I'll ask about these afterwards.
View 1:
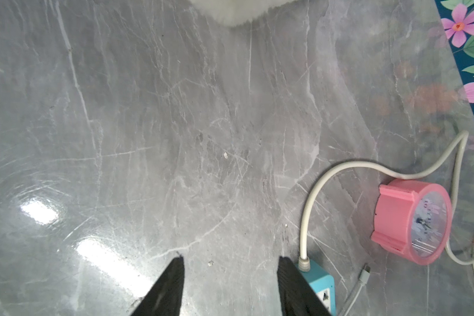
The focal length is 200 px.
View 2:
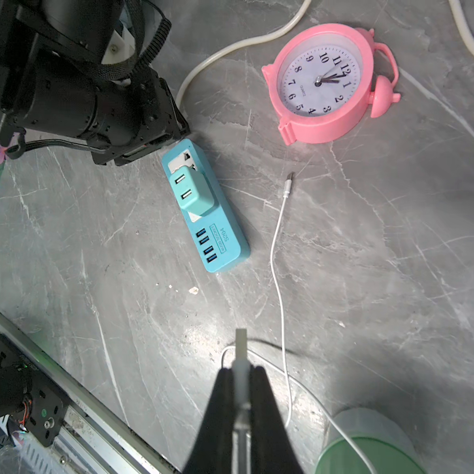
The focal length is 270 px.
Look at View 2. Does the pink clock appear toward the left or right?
right

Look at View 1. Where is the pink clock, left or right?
right

